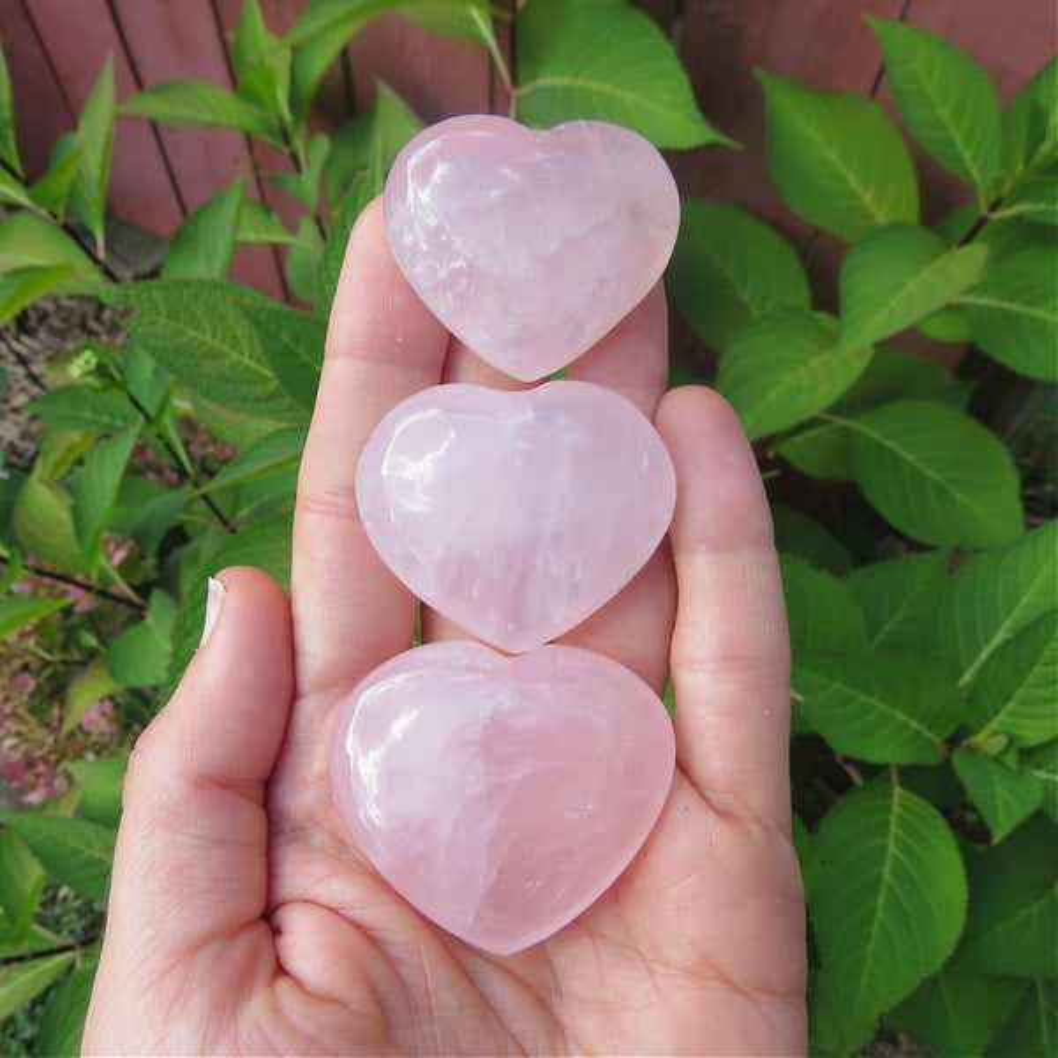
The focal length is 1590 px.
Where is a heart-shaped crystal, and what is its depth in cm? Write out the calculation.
Pixel: (501, 783)
Endpoints: (335, 787), (670, 780)
Size in the image = sqrt((670 - 335)**2 + (787 - 780)**2) = 335 px
Actual size ~ 5.4 cm
Distance from the camera = focal length * actual size / size in the image = 1590 * 5.4 / 335 = 25.6 cm
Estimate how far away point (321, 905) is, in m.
0.253
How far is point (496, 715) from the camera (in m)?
0.256
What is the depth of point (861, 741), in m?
0.289
